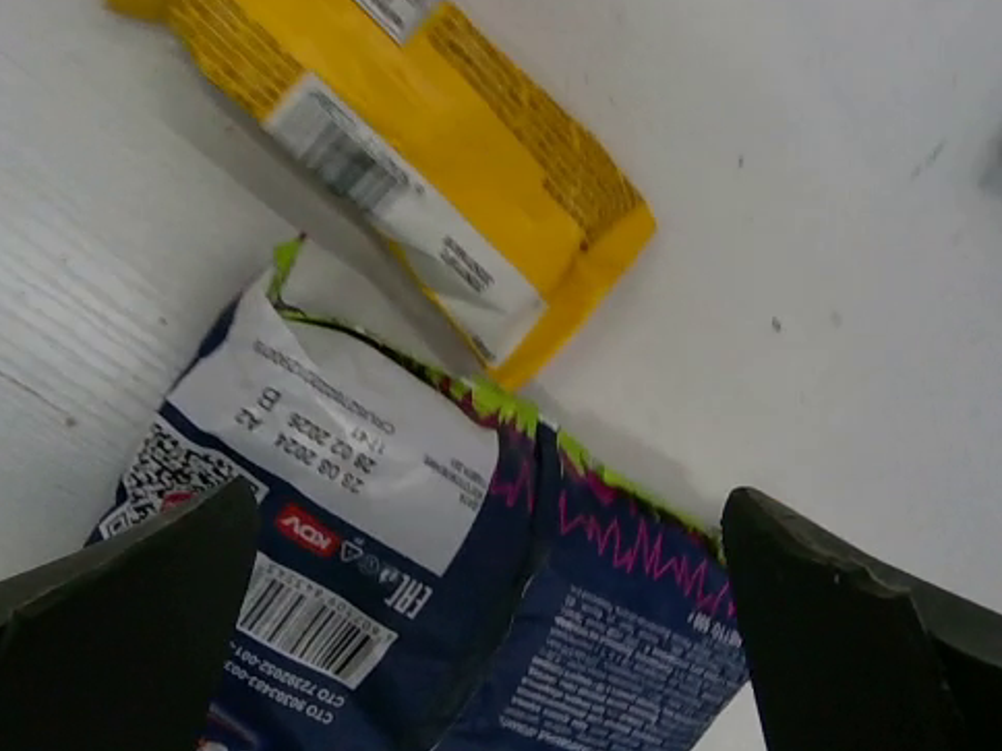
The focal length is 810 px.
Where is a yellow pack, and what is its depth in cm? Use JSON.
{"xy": [506, 207], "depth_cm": 19.0}
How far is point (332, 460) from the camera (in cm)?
17.4
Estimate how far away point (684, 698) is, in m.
0.224
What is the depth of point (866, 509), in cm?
28.8
